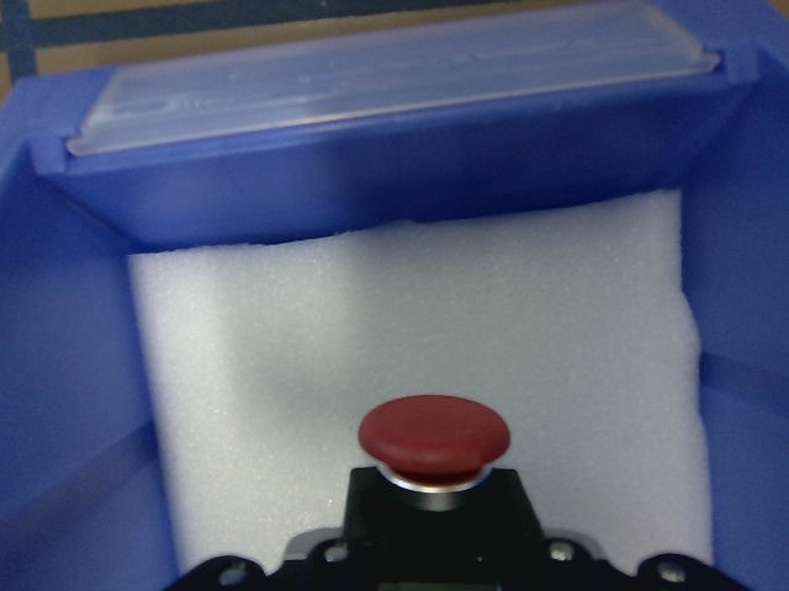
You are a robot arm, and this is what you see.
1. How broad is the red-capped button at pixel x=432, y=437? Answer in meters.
around 0.036 meters
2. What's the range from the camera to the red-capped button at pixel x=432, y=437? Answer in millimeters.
around 132 millimeters
